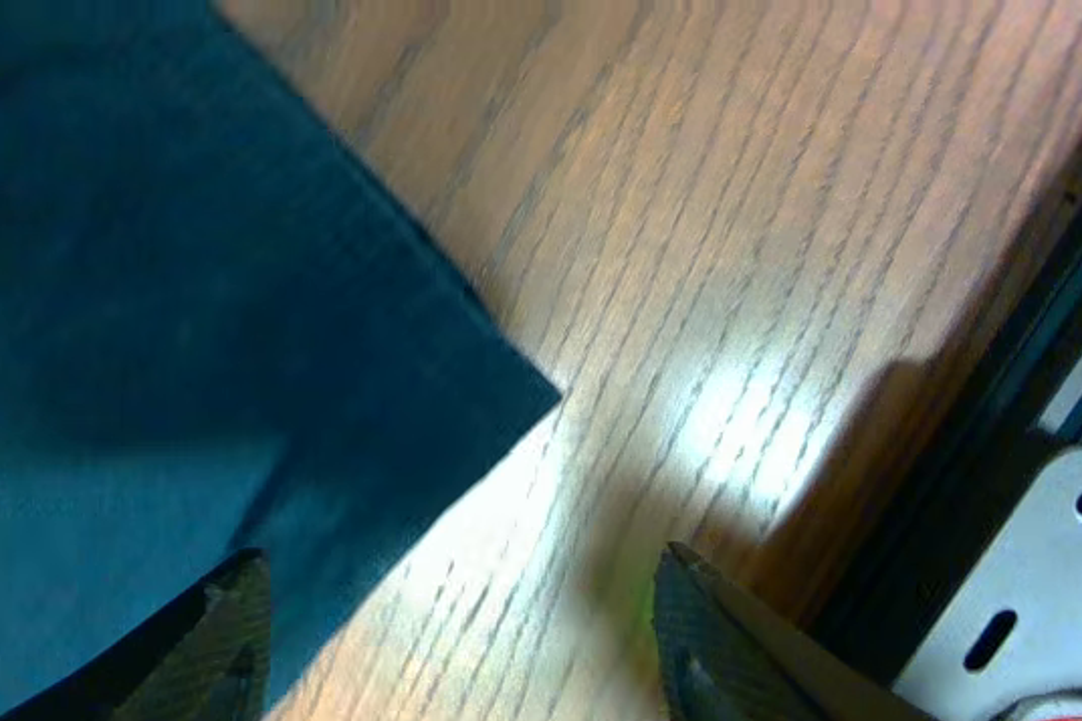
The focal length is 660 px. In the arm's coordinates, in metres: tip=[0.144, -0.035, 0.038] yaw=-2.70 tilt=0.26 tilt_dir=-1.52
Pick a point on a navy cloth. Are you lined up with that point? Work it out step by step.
Navy cloth: at (170, 364)
Where the gripper would land: (435, 470)
Offset right in the image ≈ -0.056 m
Offset up in the image ≈ 0.025 m
Image right, in the arm's axes = (cos(yaw), sin(yaw)) = (cos(-2.70), sin(-2.70)) = (-0.904, -0.427)
Image up, in the arm's axes = (-sin(yaw), cos(yaw)) = (0.427, -0.904)
Move = offset right * image right + offset up * image up = -0.056 * (-0.904, -0.427) + 0.025 * (0.427, -0.904) = (0.061, 0.001) m
New position = tip + move = (0.144, -0.035) + (0.061, 0.001) = (0.205, -0.034) m
Length of the move = sqrt(0.061^2 + 0.001^2) = 0.061 m
Lined up (within 0.02 m)? 0.061 >= 0.02, so no
